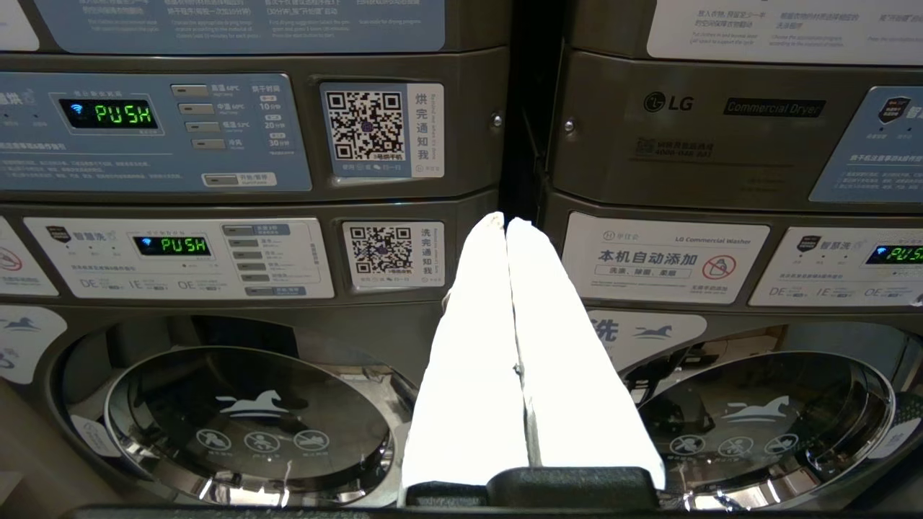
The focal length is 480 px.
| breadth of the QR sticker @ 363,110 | 6.2 cm |
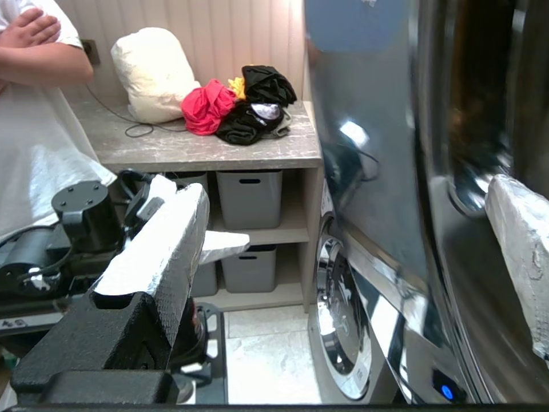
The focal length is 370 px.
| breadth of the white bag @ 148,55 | 25.0 cm |
